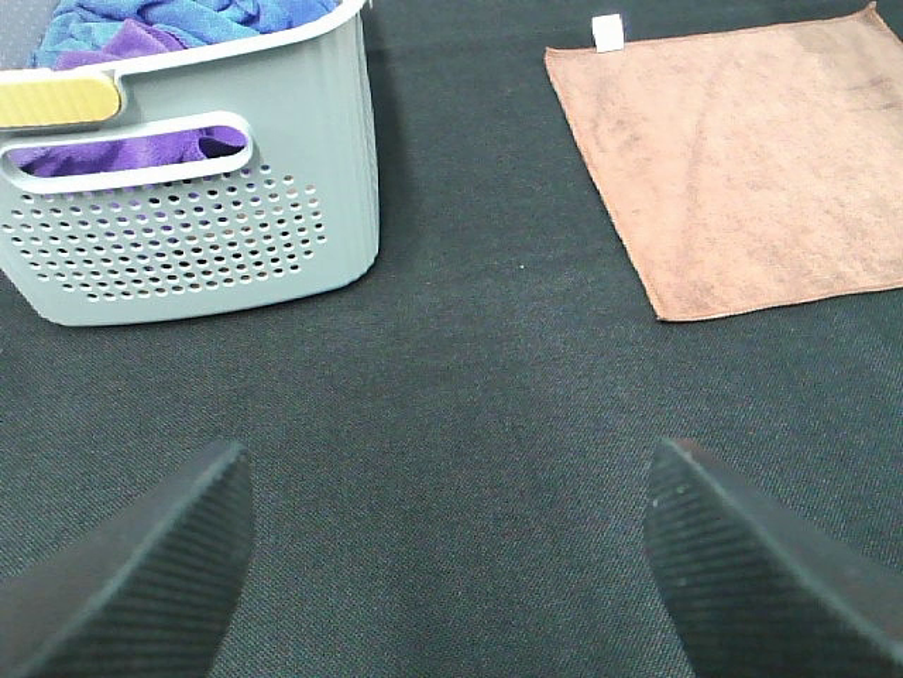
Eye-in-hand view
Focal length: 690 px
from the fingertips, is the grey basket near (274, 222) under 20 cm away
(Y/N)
N.
